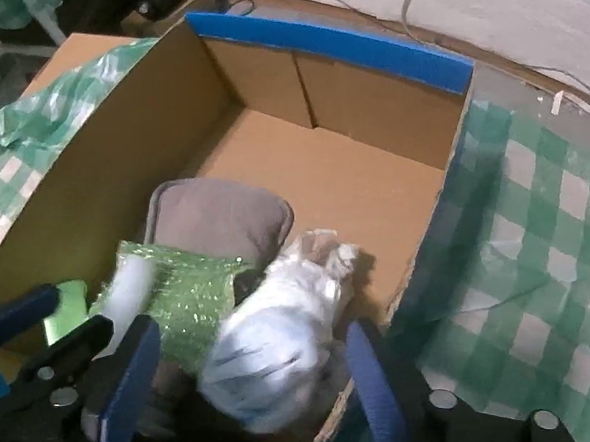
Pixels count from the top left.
Checking the bundled white plastic bag @ (268, 359) against the box @ (340, 121), the one with less depth is the bundled white plastic bag.
A grasp on the bundled white plastic bag @ (268, 359) requires a jaw opening of about 2 inches.
The bundled white plastic bag @ (268, 359) and the box @ (340, 121) sit about 8 inches from each other.
